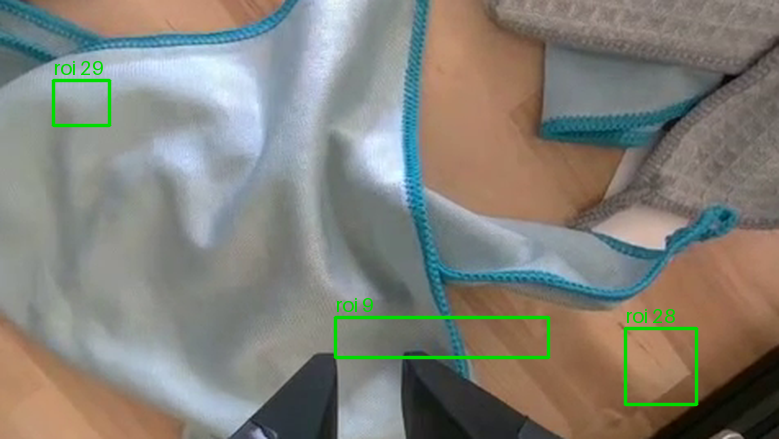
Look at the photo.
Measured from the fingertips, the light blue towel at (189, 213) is 11 centimeters away.
